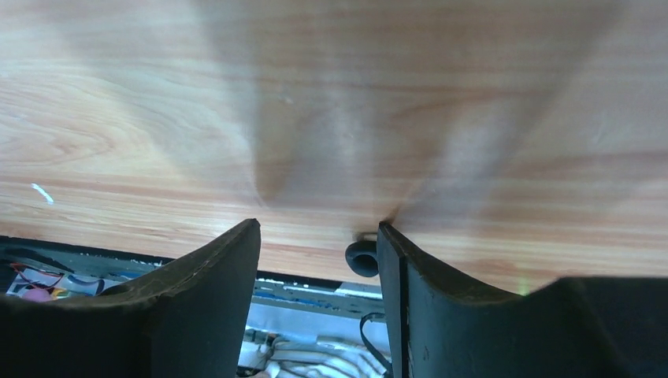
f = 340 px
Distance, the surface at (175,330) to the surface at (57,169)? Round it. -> Around 14 cm, point to point.
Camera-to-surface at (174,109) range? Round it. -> 10 cm.
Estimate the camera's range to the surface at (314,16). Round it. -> Its depth is about 7 cm.
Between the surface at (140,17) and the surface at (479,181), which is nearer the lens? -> The surface at (140,17).
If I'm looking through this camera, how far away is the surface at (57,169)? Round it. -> Somewhere near 16 cm.
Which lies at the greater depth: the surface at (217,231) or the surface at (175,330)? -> The surface at (217,231), I'd say.
